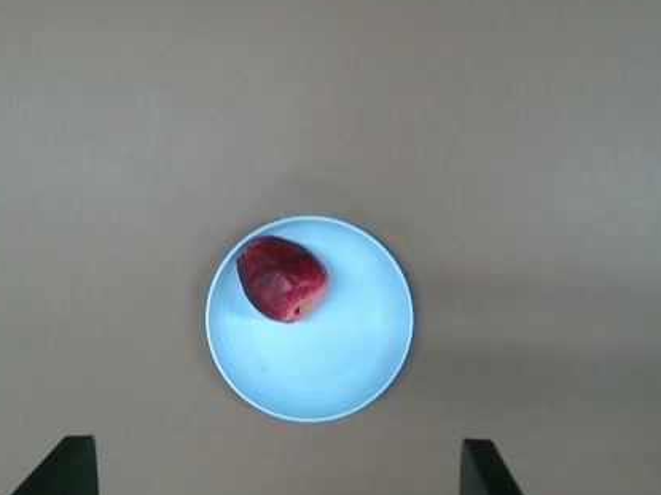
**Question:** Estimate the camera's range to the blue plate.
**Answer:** Around 24.3 in.

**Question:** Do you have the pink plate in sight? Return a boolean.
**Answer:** False

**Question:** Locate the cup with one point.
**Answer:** The camera can't see the cup from here.

